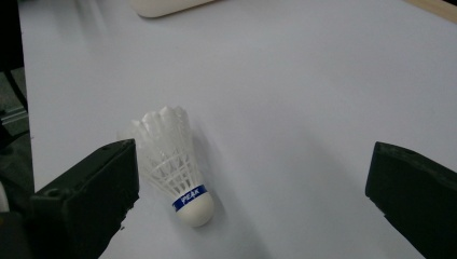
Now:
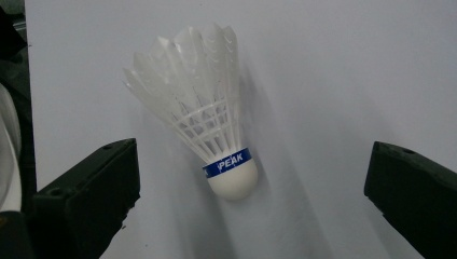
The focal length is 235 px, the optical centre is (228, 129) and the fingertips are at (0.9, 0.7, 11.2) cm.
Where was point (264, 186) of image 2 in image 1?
[222, 213]
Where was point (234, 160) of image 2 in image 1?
[192, 194]
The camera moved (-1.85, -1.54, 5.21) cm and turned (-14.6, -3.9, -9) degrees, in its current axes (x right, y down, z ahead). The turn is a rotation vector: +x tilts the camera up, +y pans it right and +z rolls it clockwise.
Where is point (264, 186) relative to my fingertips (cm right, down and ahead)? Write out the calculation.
Same point in image 1: (222, 213)
Lens distortion: small
Corrected for the turn = (222, 213) rotated by (14.6, 3.9, 9) degrees = (230, 149)
Shift in y = 149 - 186 = -37 px
Pixels from centre = 149 - 129 = 20 px
Depth = (focal length · move down - pixels from centre · move ahead) / shift = (235 · (-1.54) - 20 · 5.21) / (-37) = (-361.9 - 104.2) / (-37) = -466.1 / (-37) = 12.6 cm
Right of the camera = (x - centre x) · depth / focal length = (264 - 228) · 12.6 / 235 = 1.9 cm
Down from the camera = (y - centre y) · depth / focal length = (186 - 129) · 12.6 / 235 = 3.1 cm
From the fingertips = (right, down, depth) - fingertips = (1.9, 3.1, 12.6) - (0.9, 0.7, 11.2) = (1.0, 2.4, 1.4) cm
Would the fingertips close on that exact spot? no
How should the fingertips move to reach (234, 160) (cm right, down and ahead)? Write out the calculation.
Same point in image 1: (192, 194)
Lens distortion: small
Corrected for the turn = (192, 194) rotated by (14.6, 3.9, 9) degrees = (204, 128)
Shift in y = 128 - 160 = -32 px
Pixels from centre = 128 - 129 = -1 px
Depth = (focal length · move down - pixels from centre · move ahead) / shift = (235 · (-1.54) - (-1) · 5.21) / (-32) = (-361.9 - (-5.21)) / (-32) = -356.69 / (-32) = 11.1 cm
Right of the camera = (x - centre x) · depth / focal length = (234 - 228) · 11.1 / 235 = 0.3 cm
Down from the camera = (y - centre y) · depth / focal length = (160 - 129) · 11.1 / 235 = 1.5 cm
From the fingertips = (right, down, depth) - fingertips = (0.3, 1.5, 11.1) - (0.9, 0.7, 11.2) = (-0.6, 0.8, -0.1) cm
Would the fingertips close on that exact spot? yes
